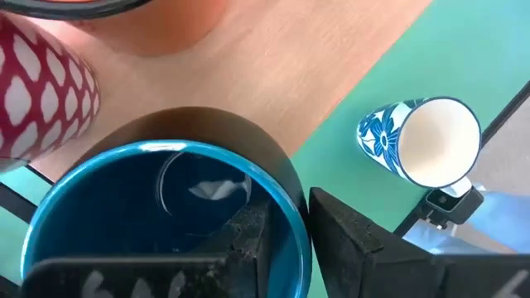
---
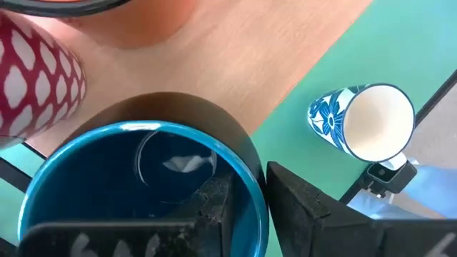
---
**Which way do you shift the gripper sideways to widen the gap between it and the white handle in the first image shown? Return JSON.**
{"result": "left"}

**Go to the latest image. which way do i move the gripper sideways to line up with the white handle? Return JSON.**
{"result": "right"}

